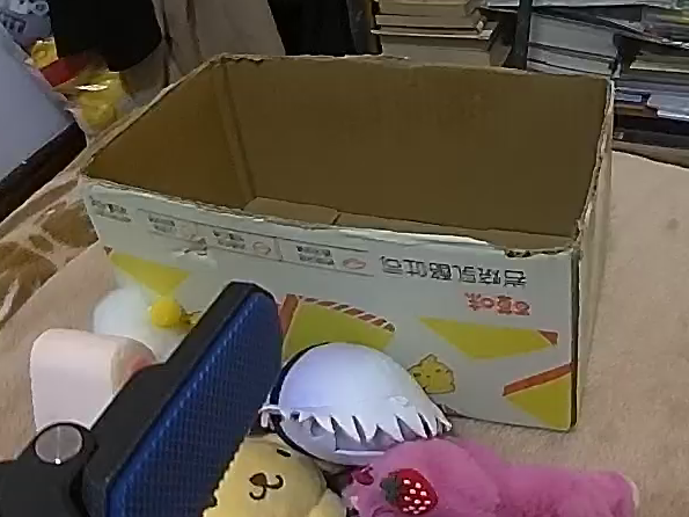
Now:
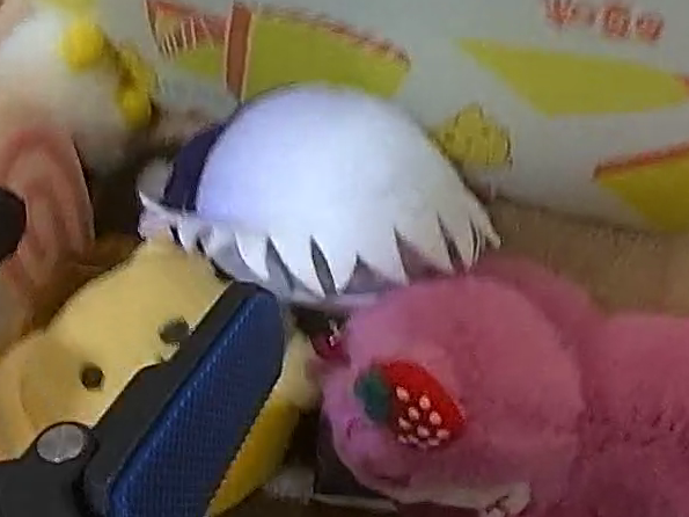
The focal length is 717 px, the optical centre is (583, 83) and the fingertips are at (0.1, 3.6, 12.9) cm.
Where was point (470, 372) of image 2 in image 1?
[439, 474]
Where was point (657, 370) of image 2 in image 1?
[538, 483]
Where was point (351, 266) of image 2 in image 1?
[373, 431]
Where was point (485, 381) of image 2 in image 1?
[447, 479]
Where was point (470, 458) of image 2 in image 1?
out of view
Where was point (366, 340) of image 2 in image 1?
[383, 467]
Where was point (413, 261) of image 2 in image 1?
[407, 431]
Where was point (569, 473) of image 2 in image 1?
out of view
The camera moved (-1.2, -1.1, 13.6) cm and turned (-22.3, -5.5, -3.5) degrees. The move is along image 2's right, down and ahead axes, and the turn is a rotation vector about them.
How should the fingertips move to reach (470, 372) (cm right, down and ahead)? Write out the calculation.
Match in image 1: (439, 474)
Lens distortion: too large to triangulate
Depth by eye ~ 11.5 cm
Right of the camera ~ -2.0 cm
Down from the camera ~ 5.0 cm
From the fingertips = (right, down, depth) - fingertips = (-2.0, 5.0, 11.5) - (0.1, 3.6, 12.9) = (-2.1, 1.4, -1.4) cm
Between the fingers? maybe
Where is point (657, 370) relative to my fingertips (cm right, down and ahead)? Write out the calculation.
Match in image 1: (538, 483)
Lens distortion: too large to triangulate
Depth by eye ~ 13.3 cm
Right of the camera ~ 1.4 cm
Down from the camera ~ 5.7 cm
From the fingertips = (right, down, depth) - fingertips = (1.4, 5.7, 13.3) - (0.1, 3.6, 12.9) = (1.3, 2.1, 0.4) cm
Between the fingers? no
